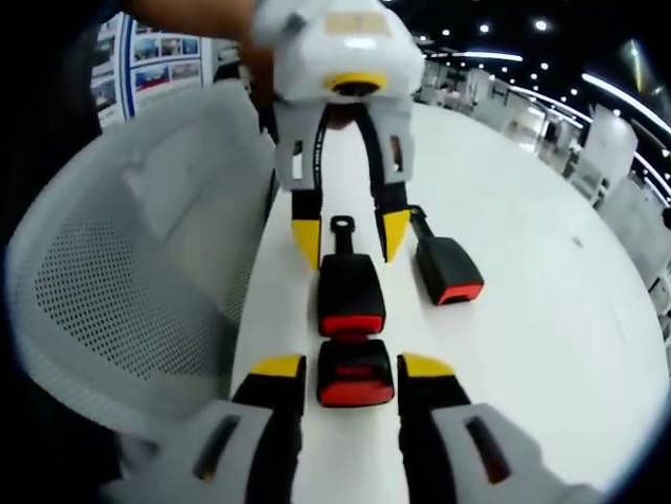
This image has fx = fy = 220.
For this image, determine the depth of point <222, 92>. Tell me briefly. Roughly 9.4 in.
Which object lies further away from the lens, point <188, 331> or point <354, 158>? Answer in a sentence. It would be point <354, 158>.
Find the depth of point <341, 433>. Answer in a sentence. It's roughly 4.6 in from the lens.
which one closer to camera, point <416, 243> or point <250, 366>? Answer in a sentence. That would be point <250, 366>.
What's the z-distance of point <372, 298> from the camera? Tell me briefly. Around 6.4 in.
Give the 3D distance separating point <341, 433> and point <354, 158>. Tell me briefly. Estimated: 17.4 in.
